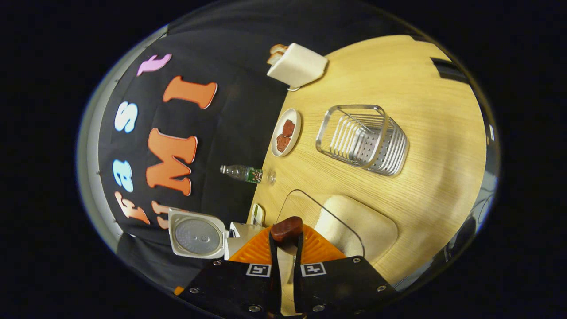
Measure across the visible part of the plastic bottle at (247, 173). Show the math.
Actual span ≈ 21.8 cm
Edges: (220, 169), (275, 179)
Span in the image = √((275 − 220)² + (179 − 169)²) = 56 px
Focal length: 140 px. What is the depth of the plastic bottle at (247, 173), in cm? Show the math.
Distance = focal length × actual span ÷ span in the image = 140 × 21.8 ÷ 56 = 54.5 cm
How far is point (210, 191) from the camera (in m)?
0.70
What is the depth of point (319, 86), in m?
0.40
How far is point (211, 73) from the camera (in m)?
0.51
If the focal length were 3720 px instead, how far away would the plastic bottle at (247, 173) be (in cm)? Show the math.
Distance = focal length × actual span ÷ span in the image = 3720 × 21.8 ÷ 56 = 1448.1 cm
